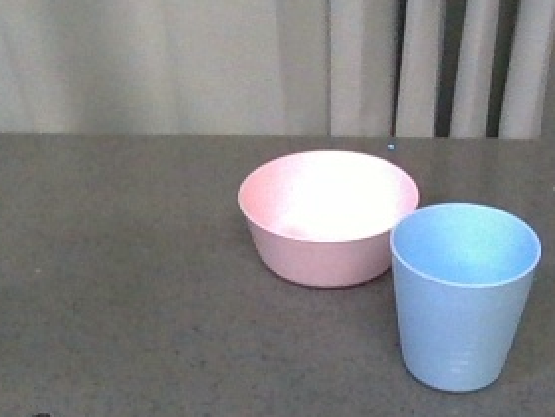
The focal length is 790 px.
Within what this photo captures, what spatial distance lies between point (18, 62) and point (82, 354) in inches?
13.64

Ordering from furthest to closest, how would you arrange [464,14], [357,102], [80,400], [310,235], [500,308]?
[357,102]
[464,14]
[310,235]
[80,400]
[500,308]

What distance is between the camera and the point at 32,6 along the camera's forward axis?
2.283ft

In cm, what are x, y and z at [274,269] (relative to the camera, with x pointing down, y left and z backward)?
(4.1, 0.1, -53.3)

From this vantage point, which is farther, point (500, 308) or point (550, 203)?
point (550, 203)

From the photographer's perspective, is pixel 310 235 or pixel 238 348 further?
pixel 310 235

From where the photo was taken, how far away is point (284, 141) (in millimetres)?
733

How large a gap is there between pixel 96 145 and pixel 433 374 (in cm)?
42.9

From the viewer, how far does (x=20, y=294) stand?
0.53 metres

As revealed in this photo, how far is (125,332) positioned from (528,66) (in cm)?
40.2

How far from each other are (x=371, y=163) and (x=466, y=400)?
0.21 m

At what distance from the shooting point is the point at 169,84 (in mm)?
729

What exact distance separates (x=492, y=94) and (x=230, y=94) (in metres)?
0.23

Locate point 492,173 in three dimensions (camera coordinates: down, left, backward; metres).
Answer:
(-0.029, -0.182, -0.661)

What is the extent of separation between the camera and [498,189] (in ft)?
2.08

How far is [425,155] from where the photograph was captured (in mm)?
695

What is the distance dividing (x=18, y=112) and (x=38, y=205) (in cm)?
15.9

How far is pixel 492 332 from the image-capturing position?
40.3 cm

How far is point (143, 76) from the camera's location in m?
0.73

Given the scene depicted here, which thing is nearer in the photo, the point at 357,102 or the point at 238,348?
the point at 238,348

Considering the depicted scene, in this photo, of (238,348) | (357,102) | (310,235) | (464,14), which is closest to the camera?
(238,348)

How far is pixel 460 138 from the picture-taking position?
2.366 feet

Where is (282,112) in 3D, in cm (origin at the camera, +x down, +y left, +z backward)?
(-8.7, -0.5, -72.7)
